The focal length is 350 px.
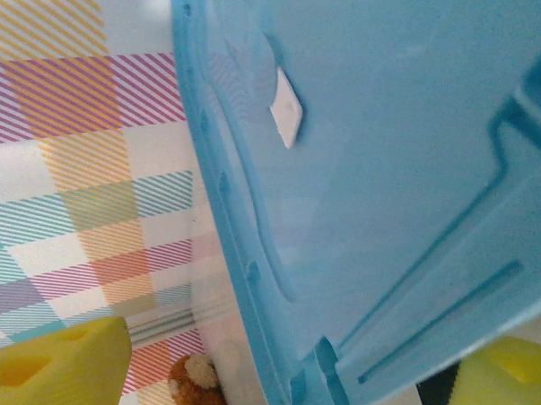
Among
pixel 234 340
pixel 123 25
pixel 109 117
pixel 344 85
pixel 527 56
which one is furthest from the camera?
pixel 234 340

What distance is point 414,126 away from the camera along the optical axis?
122mm

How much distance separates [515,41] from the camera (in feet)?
0.298

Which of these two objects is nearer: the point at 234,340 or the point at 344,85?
the point at 344,85

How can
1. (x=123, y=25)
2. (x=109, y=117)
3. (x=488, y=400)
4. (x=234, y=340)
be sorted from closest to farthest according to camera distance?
(x=488, y=400), (x=123, y=25), (x=109, y=117), (x=234, y=340)

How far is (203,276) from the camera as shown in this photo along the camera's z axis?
58.6cm

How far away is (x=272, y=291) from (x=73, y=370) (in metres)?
0.158

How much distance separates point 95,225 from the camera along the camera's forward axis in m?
0.500

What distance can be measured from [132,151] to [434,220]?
382 millimetres

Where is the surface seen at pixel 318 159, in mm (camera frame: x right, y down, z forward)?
(23, -21, 173)

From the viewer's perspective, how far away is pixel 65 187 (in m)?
0.425

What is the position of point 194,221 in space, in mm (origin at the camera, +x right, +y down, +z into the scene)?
(-118, 30, 545)

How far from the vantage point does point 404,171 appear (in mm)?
129

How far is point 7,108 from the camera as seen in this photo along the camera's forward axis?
325mm

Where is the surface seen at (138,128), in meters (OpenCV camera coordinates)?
(-0.151, -0.085, 0.400)

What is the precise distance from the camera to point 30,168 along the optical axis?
0.384m

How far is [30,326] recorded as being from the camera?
25.38 inches

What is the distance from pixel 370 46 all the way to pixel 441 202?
0.065 metres

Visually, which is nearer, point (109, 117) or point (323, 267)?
point (323, 267)

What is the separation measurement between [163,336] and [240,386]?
1.350ft

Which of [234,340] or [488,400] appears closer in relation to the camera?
[488,400]

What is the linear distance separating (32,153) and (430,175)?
1.319 ft

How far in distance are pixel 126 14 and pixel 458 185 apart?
0.311 meters
